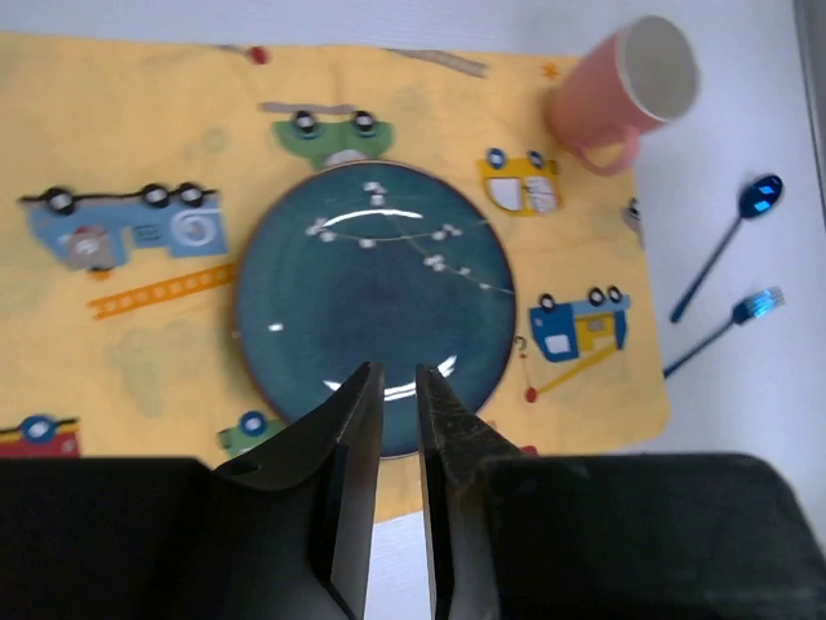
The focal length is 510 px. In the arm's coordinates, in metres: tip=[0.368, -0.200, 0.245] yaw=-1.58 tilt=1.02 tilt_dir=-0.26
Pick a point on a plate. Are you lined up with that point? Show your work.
Plate: at (374, 264)
Going straight down, the gripper lands at: (295, 366)
Gap right in the picture ~ 0.059 m
Gap up in the picture ~ 0.077 m
Picture right, in the arm's axes = (cos(yaw), sin(yaw)) = (cos(-1.58), sin(-1.58)) = (-0.009, -1.000)
Picture up, in the arm's axes = (-sin(yaw), cos(yaw)) = (1.000, -0.009)
Move = gap right * picture right + gap up * picture up = 0.059 * (-0.009, -1.000) + 0.077 * (1.000, -0.009) = (0.076, -0.060) m
Goal = tip + move = (0.368, -0.200) + (0.076, -0.060) = (0.444, -0.260) m
Distance to move = sqrt(0.076**2 + (-0.060)**2) = 0.097 m
Lined up (within 0.02 m)? 0.097 >= 0.02, so no
